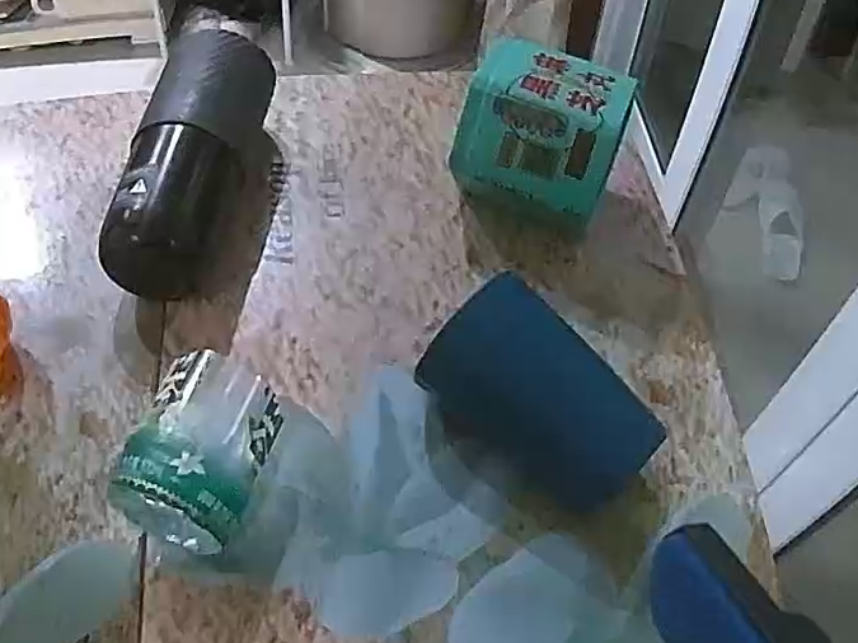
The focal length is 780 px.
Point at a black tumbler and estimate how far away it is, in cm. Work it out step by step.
Location: (211, 95)
Endpoints: (132, 142), (237, 184)
Apparent size = √((237 − 132)² + (184 − 142)²) = 113 px
True size ≈ 6.8 cm
Distance = focal length × true size / apparent size = 780 × 6.8 / 113 = 46.9 cm
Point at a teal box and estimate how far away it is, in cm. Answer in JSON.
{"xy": [544, 118], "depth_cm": 41.7}
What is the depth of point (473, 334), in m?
0.358
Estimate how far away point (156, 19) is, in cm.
173.4
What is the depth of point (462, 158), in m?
0.451
